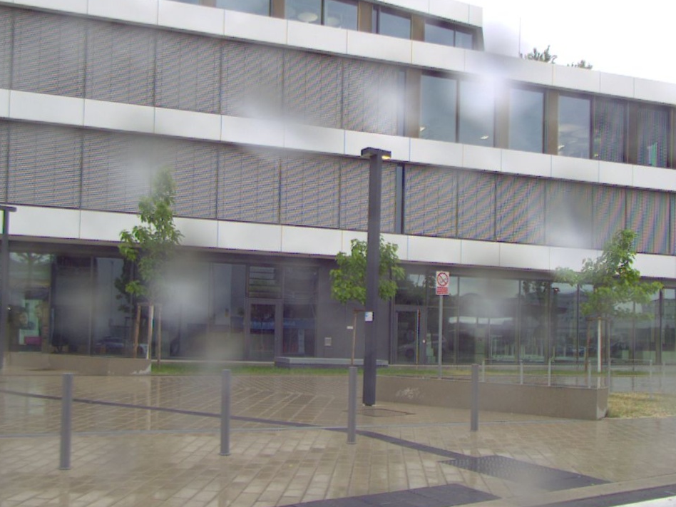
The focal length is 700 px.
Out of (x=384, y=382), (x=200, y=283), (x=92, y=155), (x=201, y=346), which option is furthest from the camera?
(x=200, y=283)

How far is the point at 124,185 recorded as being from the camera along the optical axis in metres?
27.8

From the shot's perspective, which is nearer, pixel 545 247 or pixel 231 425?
pixel 231 425

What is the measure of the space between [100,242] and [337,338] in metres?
11.0

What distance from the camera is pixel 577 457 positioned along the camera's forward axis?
7.59 meters

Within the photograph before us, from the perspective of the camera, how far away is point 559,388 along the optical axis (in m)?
11.8

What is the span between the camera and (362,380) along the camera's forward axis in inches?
501

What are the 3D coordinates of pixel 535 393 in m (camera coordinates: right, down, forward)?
(3.31, 2.29, 11.95)

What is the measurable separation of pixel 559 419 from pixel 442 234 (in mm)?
20830

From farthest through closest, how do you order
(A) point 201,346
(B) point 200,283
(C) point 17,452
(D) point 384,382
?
(B) point 200,283 → (A) point 201,346 → (C) point 17,452 → (D) point 384,382

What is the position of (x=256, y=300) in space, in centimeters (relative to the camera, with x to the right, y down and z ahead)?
(-443, 242, 3743)

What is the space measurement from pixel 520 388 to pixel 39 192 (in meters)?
21.0

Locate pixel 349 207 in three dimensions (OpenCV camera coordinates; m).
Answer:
(0.47, -1.89, 31.14)

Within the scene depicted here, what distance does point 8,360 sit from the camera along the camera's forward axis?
68.8 feet

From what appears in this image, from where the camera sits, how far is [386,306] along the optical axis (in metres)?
32.2

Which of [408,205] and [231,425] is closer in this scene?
[231,425]

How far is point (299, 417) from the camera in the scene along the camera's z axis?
32.5ft

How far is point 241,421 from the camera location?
9356 mm

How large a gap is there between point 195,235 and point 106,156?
456 centimetres

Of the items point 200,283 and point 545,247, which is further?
point 200,283

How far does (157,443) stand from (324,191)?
13.7m

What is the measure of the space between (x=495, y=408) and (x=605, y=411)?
5.69 ft

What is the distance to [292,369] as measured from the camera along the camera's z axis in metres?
19.6
